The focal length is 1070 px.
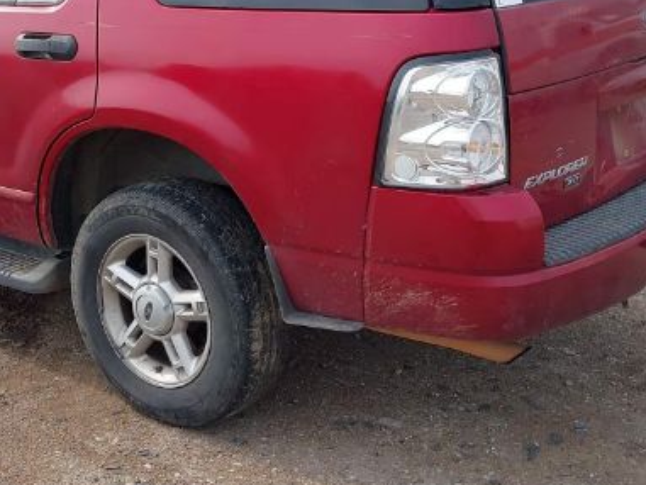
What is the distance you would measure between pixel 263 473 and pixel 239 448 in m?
0.15

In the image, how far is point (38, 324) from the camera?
4.24 meters

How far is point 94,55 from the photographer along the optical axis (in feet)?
10.6

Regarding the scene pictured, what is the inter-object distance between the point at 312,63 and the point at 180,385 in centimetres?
115

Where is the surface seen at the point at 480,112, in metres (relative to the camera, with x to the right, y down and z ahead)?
(0.39, -0.33, 2.73)

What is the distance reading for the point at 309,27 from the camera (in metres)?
2.84

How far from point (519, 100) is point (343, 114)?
1.45 feet

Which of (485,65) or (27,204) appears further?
(27,204)

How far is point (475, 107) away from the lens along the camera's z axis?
2.72m

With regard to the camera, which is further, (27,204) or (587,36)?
(27,204)

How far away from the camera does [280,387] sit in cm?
377

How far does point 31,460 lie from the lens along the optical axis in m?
3.28

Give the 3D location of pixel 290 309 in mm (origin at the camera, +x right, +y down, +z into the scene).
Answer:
(-96, 190, 3129)

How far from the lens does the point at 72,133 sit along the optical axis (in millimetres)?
3336

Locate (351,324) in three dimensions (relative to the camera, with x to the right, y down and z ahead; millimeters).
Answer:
(74, 222, 3020)

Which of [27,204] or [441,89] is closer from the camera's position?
[441,89]

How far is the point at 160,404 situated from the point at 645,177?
5.44 ft

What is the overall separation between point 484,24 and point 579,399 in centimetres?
155

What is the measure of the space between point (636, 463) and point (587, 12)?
1.34 metres

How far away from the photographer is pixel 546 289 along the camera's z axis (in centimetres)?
284

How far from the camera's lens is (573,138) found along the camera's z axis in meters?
3.00
